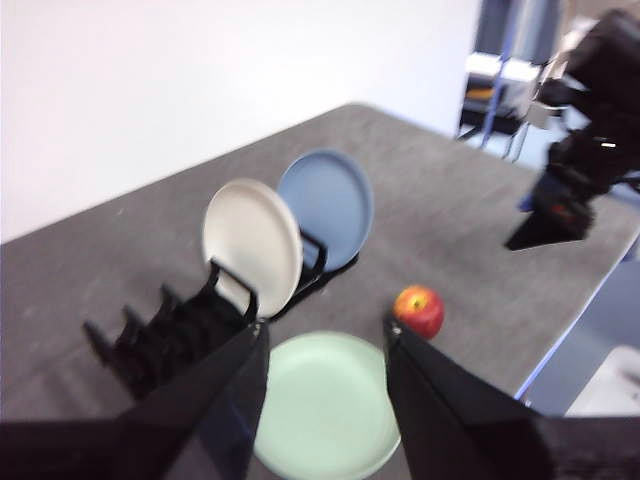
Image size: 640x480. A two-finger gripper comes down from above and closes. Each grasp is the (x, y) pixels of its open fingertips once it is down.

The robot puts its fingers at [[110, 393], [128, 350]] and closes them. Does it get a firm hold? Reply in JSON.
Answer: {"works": true}

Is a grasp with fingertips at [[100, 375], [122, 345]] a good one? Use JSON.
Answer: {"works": true}

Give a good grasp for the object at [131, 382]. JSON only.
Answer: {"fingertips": [[102, 372], [127, 355]]}

